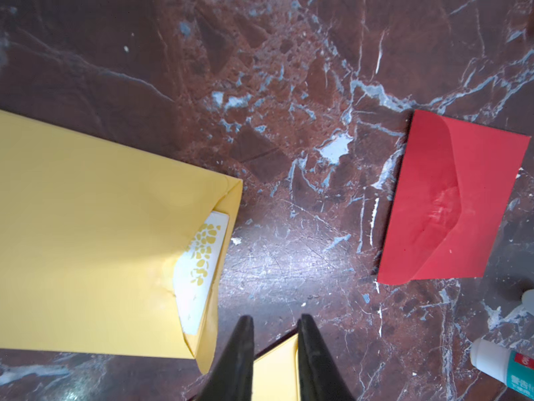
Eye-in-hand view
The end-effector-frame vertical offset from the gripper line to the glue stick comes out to 7.6 cm down.
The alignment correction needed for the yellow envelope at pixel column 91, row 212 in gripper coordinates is 8.9 cm to the left and 3.4 cm up.
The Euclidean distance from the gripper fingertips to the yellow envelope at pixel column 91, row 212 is 10.1 cm.
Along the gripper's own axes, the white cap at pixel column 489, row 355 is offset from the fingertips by 15.8 cm to the right, 8.2 cm down and 3.6 cm forward.
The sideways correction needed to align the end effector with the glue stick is 16.8 cm to the right.
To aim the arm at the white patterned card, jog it 3.5 cm to the left and 1.6 cm up.
